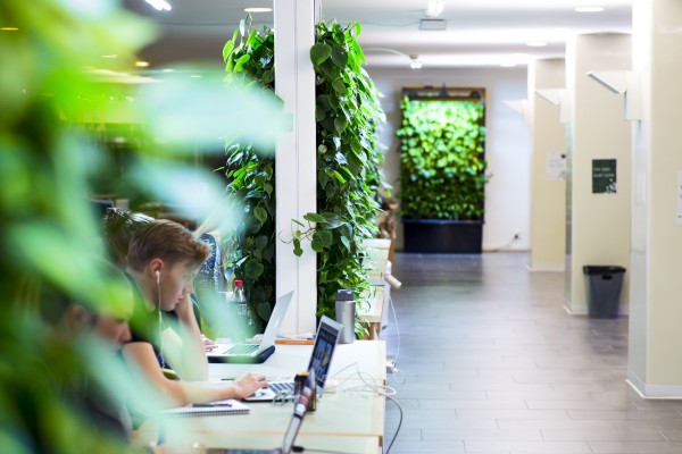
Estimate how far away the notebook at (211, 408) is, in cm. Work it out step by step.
Edge pixels: (164, 411), (249, 407)
True size ≈ 29.0 cm
Size in the image = √((249 − 164)² + (411 − 407)²) = 85 px
Focal length ≈ 1000 px
Distance = focal length × true size / size in the image = 1000 × 29.0 / 85 = 341.2 cm
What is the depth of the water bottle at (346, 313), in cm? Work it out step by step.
Edge pixels: (345, 289), (345, 343)
True size ≈ 26.5 cm
Size in the image = 343 − 289 = 54 px
Distance = focal length × true size / size in the image = 1000 × 26.5 / 54 = 490.7 cm
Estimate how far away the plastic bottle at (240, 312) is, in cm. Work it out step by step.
Edge pixels: (235, 280), (246, 337)
True size ≈ 32.4 cm
Size in the image = √((246 − 235)² + (337 − 280)²) = 58 px
Distance = focal length × true size / size in the image = 1000 × 32.4 / 58 = 558.6 cm
